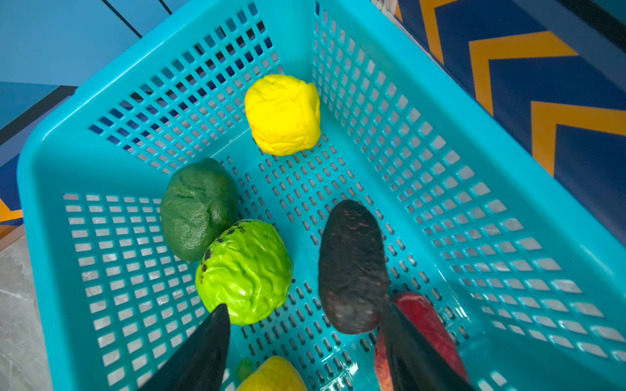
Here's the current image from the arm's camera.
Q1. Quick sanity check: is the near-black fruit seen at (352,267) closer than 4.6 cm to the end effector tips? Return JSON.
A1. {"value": false}

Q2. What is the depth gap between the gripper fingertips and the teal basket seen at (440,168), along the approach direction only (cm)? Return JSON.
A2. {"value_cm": 6.8}

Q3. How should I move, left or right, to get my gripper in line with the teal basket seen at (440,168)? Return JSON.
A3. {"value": "right"}

